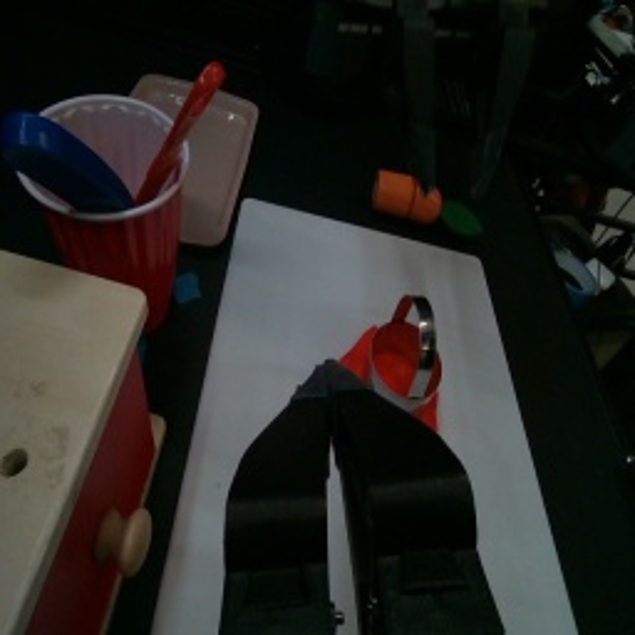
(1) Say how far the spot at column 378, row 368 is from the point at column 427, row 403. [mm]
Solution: 48 mm
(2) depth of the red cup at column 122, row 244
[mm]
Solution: 231 mm
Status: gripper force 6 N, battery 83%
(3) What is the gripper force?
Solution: The gripper force is 6 N.
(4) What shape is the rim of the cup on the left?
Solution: Round
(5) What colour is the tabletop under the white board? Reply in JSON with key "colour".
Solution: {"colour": "black"}
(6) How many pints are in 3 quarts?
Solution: 6 pints
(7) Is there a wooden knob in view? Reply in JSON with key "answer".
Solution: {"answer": "yes"}
